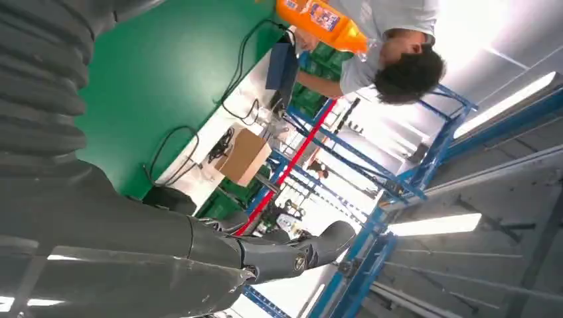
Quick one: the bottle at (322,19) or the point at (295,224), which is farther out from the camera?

I think the point at (295,224).

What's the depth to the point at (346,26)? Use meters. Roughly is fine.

It's about 0.71 m away.

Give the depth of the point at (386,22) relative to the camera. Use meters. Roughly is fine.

About 1.07 m from the camera.

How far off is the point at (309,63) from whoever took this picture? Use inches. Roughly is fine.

About 113 in.

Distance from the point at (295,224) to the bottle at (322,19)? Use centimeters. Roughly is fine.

My estimate is 332 cm.

